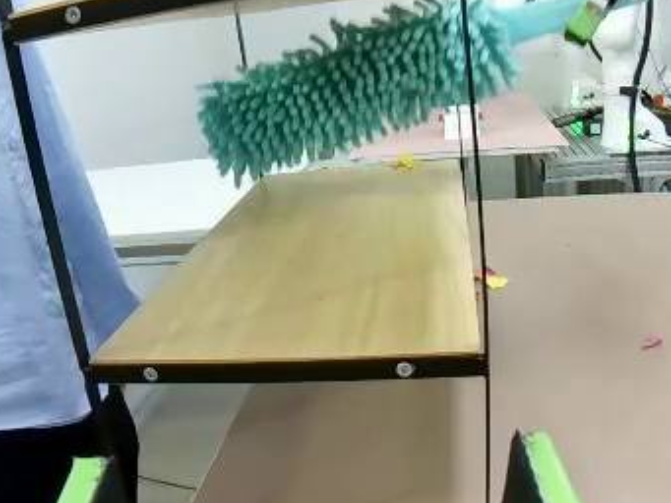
the shelf at (317, 258) camera distance (inches): 18
estimated depth of the spot at pixel (16, 378) (inches): 22
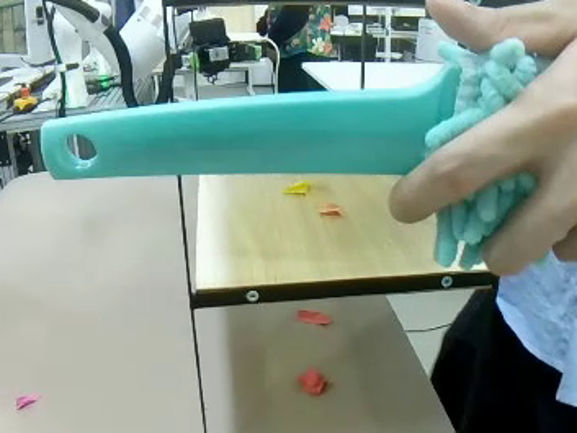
the spot at pixel (141, 371) camera distance (inches): 22
estimated depth of the spot at pixel (125, 255) (inches): 31
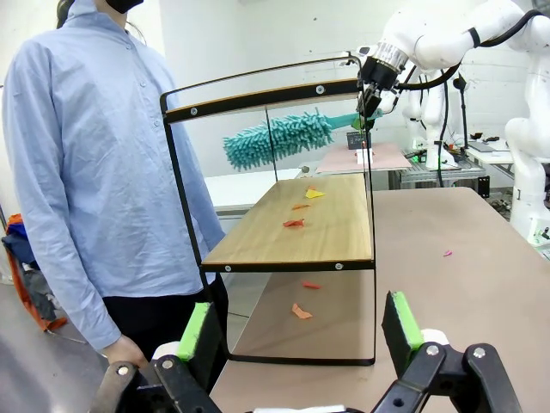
the shelf at (335, 232) camera distance (inches): 15
estimated depth of the spot at pixel (137, 147) (inches): 19
